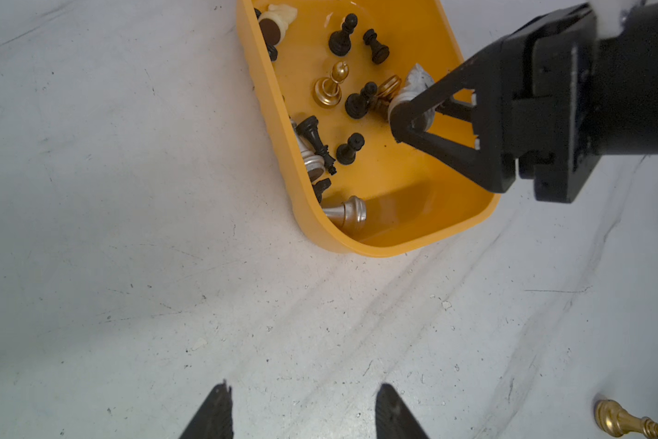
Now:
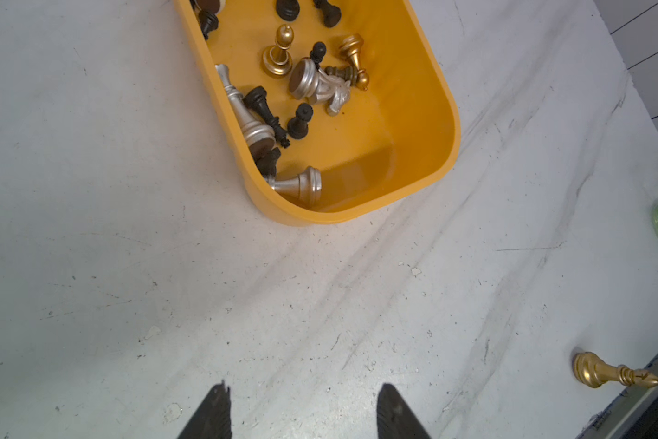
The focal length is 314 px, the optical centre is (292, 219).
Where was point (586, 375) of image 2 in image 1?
[608, 423]
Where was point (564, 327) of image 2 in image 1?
[587, 373]
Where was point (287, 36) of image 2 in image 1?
[342, 72]
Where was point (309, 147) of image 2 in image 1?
[352, 175]
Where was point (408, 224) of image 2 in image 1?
[441, 258]
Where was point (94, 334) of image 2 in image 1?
[146, 341]
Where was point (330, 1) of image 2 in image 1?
[379, 40]
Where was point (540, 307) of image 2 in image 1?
[564, 350]
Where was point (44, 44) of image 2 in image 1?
[119, 64]
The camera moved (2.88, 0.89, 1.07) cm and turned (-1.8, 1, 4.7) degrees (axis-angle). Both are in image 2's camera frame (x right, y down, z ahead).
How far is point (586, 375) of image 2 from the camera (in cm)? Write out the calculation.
In image 1: (608, 423)
Lens distortion: small, but non-square pixels can throw off triangulation
Depth by eye ≈ 28.2 cm
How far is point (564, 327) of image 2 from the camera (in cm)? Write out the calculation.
In image 1: (587, 373)
Lens distortion: small, but non-square pixels can throw off triangulation
Depth by eye ≈ 30.2 cm
